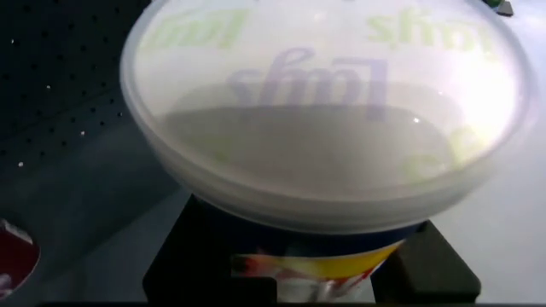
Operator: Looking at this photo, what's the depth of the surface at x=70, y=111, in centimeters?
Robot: approx. 33.2 centimeters
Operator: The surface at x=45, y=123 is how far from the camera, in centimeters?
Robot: approx. 32.1 centimeters
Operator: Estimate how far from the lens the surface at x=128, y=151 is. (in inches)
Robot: approx. 14.0 inches
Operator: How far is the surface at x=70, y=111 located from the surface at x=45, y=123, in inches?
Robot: approx. 1.1 inches
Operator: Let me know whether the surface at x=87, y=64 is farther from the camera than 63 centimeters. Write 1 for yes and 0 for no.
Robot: 0
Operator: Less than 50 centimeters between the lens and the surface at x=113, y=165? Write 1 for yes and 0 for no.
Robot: 1
